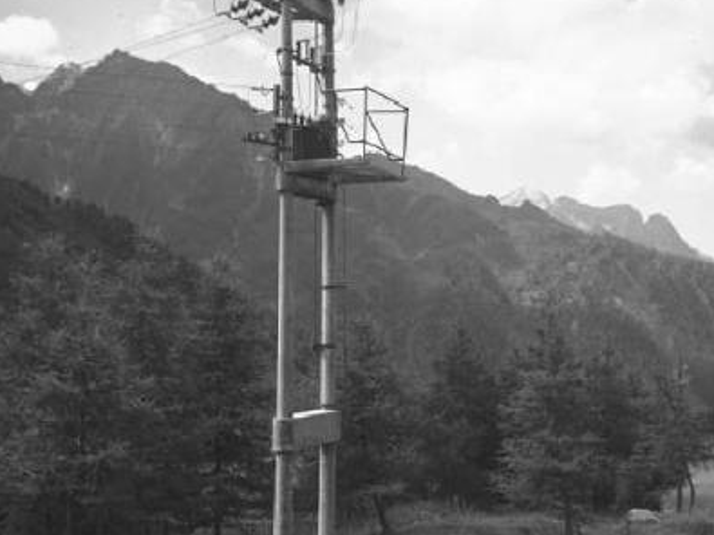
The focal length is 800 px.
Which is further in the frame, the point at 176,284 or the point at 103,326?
the point at 176,284

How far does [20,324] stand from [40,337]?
2.03m

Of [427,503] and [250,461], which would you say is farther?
[427,503]

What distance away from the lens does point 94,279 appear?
32.1 m

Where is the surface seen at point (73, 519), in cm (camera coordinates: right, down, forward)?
(-855, 764, 2514)

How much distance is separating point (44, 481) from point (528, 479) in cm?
1732

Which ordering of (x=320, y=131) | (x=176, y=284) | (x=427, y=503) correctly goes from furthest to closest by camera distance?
1. (x=427, y=503)
2. (x=176, y=284)
3. (x=320, y=131)

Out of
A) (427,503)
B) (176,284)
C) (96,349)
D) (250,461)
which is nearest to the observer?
(96,349)

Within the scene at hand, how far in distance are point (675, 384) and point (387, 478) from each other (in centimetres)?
2674

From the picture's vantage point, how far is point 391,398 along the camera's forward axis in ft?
104

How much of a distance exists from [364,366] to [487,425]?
16702 millimetres

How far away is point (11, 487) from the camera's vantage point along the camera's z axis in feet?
72.8

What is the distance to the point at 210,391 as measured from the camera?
90.9 feet

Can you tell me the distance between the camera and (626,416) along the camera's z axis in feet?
167

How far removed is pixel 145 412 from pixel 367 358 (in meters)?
9.77

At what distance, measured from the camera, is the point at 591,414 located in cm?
4097

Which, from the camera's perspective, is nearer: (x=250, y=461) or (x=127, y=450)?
(x=127, y=450)

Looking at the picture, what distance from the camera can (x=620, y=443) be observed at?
51.0 m

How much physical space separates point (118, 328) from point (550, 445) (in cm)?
1639

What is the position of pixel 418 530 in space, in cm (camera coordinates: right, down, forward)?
(254, 1080, 3291)

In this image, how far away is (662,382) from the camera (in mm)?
51253

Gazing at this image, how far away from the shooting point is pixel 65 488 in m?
22.1

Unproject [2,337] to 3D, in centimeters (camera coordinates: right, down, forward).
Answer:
(-1245, 246, 2949)
